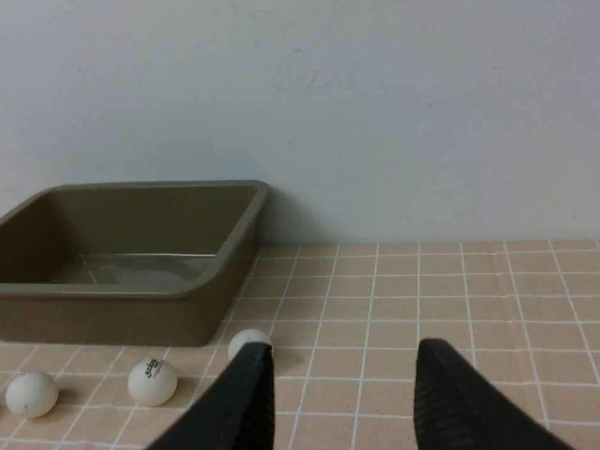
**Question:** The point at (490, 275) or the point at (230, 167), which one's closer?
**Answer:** point at (490, 275)

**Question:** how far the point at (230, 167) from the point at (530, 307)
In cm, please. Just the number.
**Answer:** 36.1

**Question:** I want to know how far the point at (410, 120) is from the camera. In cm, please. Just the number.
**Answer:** 59.2

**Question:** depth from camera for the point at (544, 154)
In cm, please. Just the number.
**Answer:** 57.8

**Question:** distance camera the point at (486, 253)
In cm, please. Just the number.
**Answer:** 61.9

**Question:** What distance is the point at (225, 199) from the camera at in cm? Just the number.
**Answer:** 66.8

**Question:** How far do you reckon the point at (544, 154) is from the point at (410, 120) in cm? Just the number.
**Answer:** 14.2

